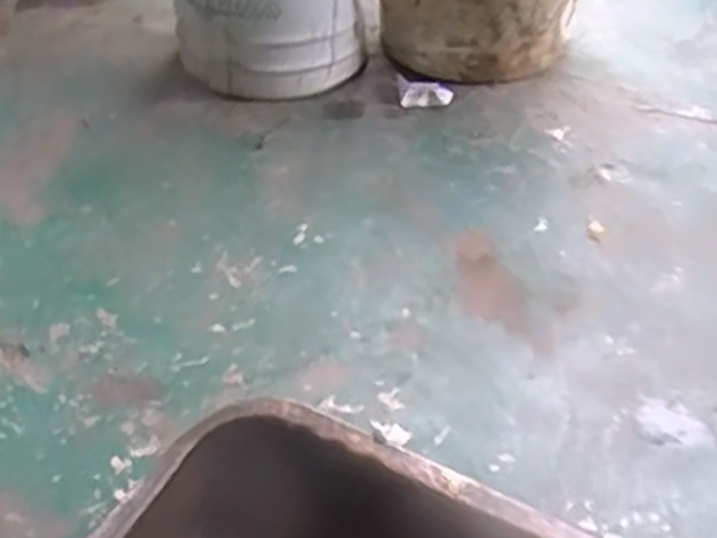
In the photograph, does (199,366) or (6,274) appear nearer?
(199,366)

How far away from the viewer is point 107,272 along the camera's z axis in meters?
0.867

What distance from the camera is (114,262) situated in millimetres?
882

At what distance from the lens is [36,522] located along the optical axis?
66.5cm

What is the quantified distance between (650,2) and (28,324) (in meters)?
0.949

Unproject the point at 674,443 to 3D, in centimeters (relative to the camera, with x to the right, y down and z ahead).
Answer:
(23.8, 13.2, 73.9)

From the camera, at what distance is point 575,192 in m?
0.988

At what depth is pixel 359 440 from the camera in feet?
2.027

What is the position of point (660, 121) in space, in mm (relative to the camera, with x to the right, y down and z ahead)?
(341, -171, 1080)

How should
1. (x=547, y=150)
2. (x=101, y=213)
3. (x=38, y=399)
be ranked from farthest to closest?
(x=547, y=150)
(x=101, y=213)
(x=38, y=399)

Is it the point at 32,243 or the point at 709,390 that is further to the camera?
the point at 32,243

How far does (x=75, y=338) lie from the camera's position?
80.4cm

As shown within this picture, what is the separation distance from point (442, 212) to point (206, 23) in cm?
36.6

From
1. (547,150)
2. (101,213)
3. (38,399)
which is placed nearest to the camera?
(38,399)

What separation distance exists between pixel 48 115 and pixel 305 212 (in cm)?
37.5

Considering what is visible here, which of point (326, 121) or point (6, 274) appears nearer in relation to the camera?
point (6, 274)

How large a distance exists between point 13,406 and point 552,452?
0.442 m

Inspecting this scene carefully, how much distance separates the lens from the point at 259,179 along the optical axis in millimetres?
982

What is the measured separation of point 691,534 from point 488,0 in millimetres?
641

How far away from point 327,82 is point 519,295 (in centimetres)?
40.4

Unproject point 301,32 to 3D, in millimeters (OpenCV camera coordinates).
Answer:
(-67, -281, 1055)

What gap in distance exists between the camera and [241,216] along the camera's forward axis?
939 millimetres

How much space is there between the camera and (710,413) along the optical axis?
0.765m
